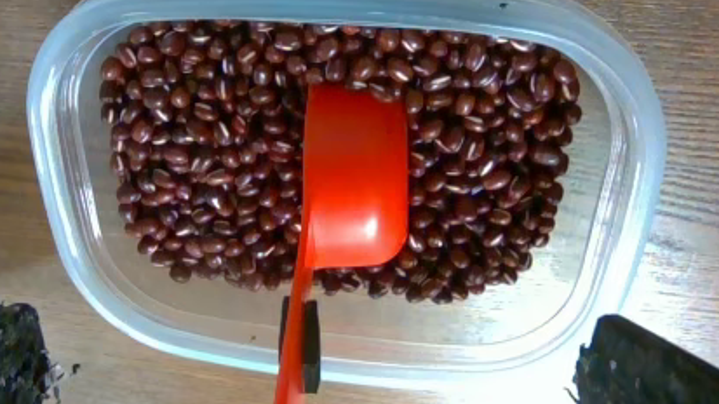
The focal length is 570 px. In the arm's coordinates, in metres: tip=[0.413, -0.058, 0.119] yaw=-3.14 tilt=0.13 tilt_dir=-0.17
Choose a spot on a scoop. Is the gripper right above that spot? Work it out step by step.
Scoop: at (354, 136)
Where the gripper would land: (352, 172)
Offset right in the picture ~ 0.000 m
Offset up in the picture ~ 0.008 m
Picture right, in the arm's axes = (cos(yaw), sin(yaw)) = (cos(-3.14), sin(-3.14)) = (-1.000, -0.002)
Picture up, in the arm's axes = (-sin(yaw), cos(yaw)) = (0.002, -1.000)
Move = offset right * picture right + offset up * picture up = 0.000 * (-1.000, -0.002) + 0.008 * (0.002, -1.000) = (0.000, -0.008) m
Goal = tip + move = (0.413, -0.058) + (0.000, -0.008) = (0.413, -0.066) m
Distance to move = sqrt(0.000**2 + (-0.008)**2) = 0.008 m
Lined up (within 0.02 m)? 0.008 < 0.02, so yes
